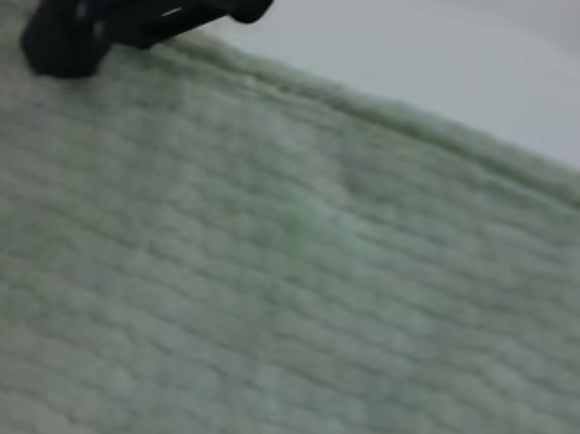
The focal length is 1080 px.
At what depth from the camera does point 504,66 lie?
0.392 meters

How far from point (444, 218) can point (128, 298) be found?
0.103 metres

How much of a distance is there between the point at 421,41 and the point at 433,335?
0.134 metres

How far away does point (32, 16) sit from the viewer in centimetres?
33.0

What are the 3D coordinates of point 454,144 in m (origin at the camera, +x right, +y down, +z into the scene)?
(0.052, -0.023, 0.346)

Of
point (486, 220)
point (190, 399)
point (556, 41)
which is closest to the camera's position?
point (190, 399)

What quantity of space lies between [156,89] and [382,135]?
0.072 metres

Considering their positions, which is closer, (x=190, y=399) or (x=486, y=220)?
(x=190, y=399)

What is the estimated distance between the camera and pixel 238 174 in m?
0.317

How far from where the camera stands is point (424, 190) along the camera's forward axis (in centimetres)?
33.2

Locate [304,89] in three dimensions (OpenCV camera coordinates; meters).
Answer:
(0.004, -0.041, 0.347)

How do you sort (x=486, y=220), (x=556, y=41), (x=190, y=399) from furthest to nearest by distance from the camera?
1. (x=556, y=41)
2. (x=486, y=220)
3. (x=190, y=399)

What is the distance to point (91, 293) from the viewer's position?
0.274 m

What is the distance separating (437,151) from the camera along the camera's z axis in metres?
0.344

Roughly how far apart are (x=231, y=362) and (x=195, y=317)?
1.6 centimetres

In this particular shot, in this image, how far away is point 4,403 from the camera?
9.69 inches

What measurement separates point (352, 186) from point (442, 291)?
1.72 inches

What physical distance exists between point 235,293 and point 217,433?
0.144ft

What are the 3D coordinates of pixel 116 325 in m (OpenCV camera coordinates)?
(-0.044, 0.027, 0.270)

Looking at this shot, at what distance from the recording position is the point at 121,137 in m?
0.315

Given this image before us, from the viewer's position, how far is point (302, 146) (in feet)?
1.090

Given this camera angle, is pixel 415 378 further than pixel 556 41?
No
